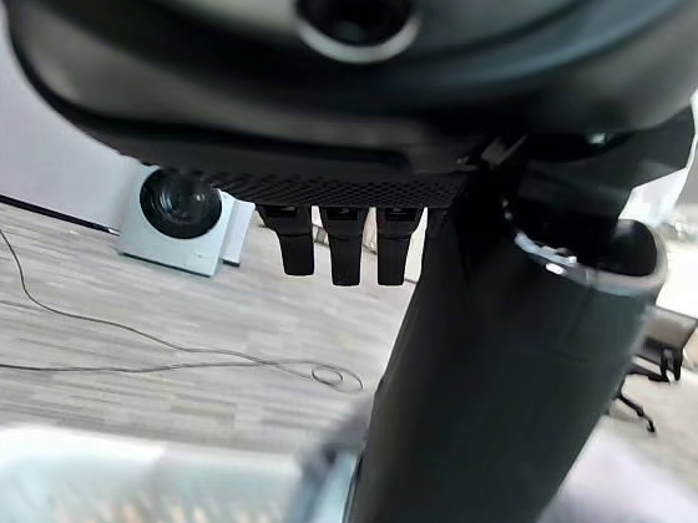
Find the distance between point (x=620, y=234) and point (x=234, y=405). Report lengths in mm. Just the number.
1263

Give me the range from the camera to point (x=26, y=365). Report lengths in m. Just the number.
1.090

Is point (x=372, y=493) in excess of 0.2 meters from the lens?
Nope

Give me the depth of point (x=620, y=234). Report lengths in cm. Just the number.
6.2

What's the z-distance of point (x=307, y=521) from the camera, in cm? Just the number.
19.4

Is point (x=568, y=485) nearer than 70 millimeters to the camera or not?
Nope

